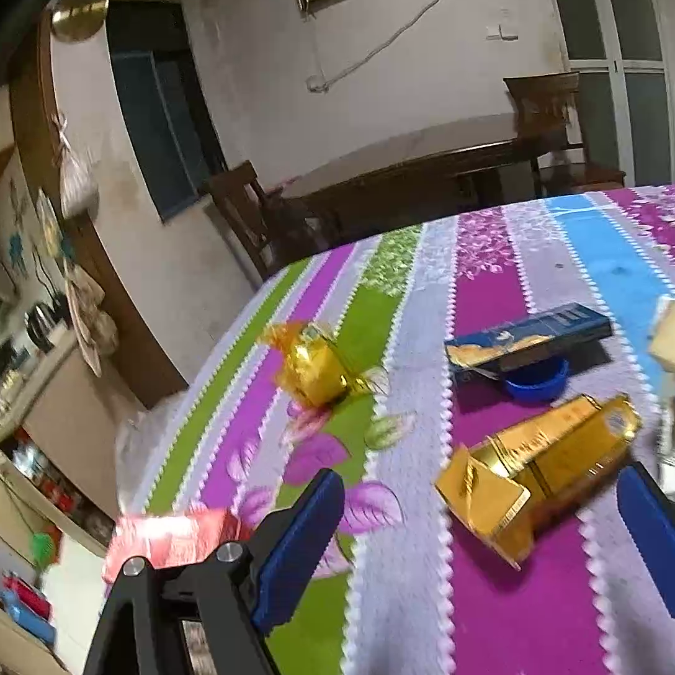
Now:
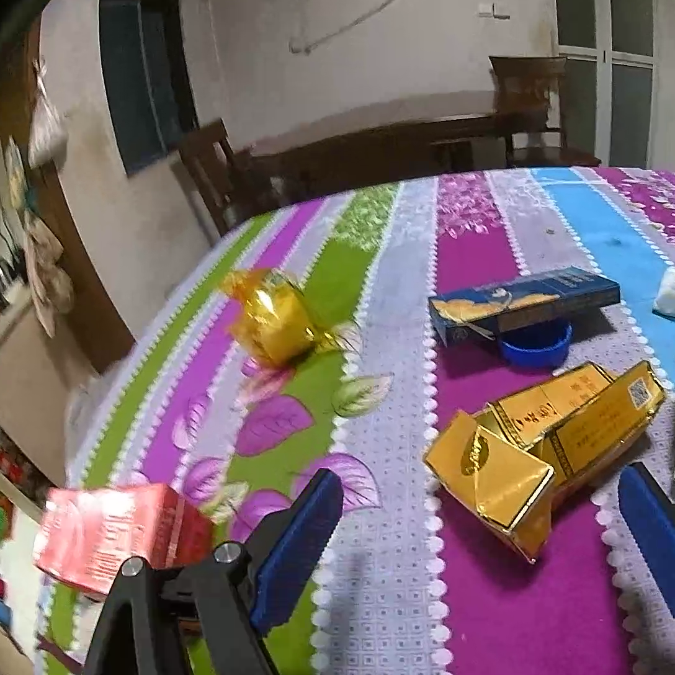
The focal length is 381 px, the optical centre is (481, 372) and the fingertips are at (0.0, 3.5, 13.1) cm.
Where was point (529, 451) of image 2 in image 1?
[513, 476]
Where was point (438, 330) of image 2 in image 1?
[452, 372]
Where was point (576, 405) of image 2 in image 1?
[563, 434]
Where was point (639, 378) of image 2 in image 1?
[618, 408]
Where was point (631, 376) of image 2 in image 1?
[609, 408]
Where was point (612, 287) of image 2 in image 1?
[603, 322]
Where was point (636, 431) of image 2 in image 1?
[615, 455]
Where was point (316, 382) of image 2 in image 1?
[350, 421]
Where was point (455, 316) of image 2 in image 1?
[462, 361]
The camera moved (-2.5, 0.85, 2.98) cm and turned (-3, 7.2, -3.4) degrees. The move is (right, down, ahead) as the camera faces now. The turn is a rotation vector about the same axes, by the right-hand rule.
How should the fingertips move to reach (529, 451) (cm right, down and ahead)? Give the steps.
In image 1: (513, 476)
Lens distortion: small
Corrected for the turn = (513, 476) rotated by (3, -7.2, 3.4) degrees = (459, 455)
Parallax in x = 459 − 529 = -70 px
Pixels from centre = 459 − 481 = -22 px
Depth = (focal length × move right − pixels from centre × move ahead) / parallax = (381 × (-2.5) − (-22) × 2.98) / (-70) = (-952.5 − (-65.56)) / (-70) = -886.94 / (-70) = 12.7 cm
Right of the camera = (x − centre x) × depth / focal length = (529 − 481) × 12.7 / 381 = 1.6 cm
Down from the camera = (y − centre y) × depth / focal length = (451 − 372) × 12.7 / 381 = 2.6 cm
Offset = (right, down, depth) − fingertips = (1.6, 2.6, 12.7) − (0.0, 3.5, 13.1) = (1.6, -0.9, -0.4) cm
Is that point where the fingertips would close? yes
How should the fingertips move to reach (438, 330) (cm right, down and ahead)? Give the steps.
In image 1: (452, 372)
Lens distortion: small
Corrected for the turn = (452, 372) rotated by (3, -7.2, 3.4) degrees = (404, 349)
Parallax in x = 404 − 438 = -34 px
Pixels from centre = 404 − 481 = -77 px
Depth = (focal length × move right − pixels from centre × move ahead) / parallax = (381 × (-2.5) − (-77) × 2.98) / (-34) = (-952.5 − (-229.46)) / (-34) = -723.04 / (-34) = 21.3 cm
Right of the camera = (x − centre x) × depth / focal length = (438 − 481) × 21.3 / 381 = -2.4 cm
Down from the camera = (y − centre y) × depth / focal length = (330 − 372) × 21.3 / 381 = -2.3 cm
Offset = (right, down, depth) − fingertips = (-2.4, -2.3, 21.3) − (0.0, 3.5, 13.1) = (-2.4, -5.8, 8.2) cm
Is that point where the fingertips would close? no
